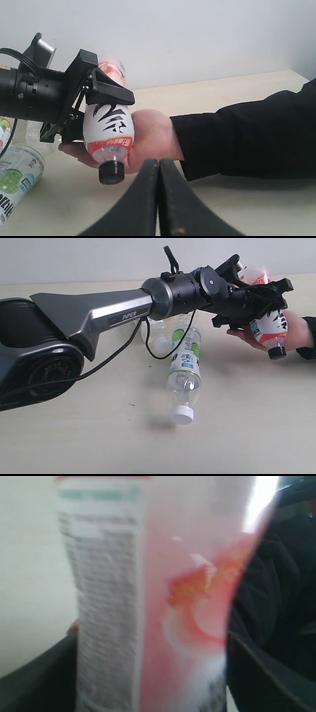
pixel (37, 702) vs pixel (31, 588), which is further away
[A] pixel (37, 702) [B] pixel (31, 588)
B

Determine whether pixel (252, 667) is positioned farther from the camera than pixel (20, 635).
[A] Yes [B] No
B

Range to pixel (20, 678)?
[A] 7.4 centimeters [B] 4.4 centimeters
A

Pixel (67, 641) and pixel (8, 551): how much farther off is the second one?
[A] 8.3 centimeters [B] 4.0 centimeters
A

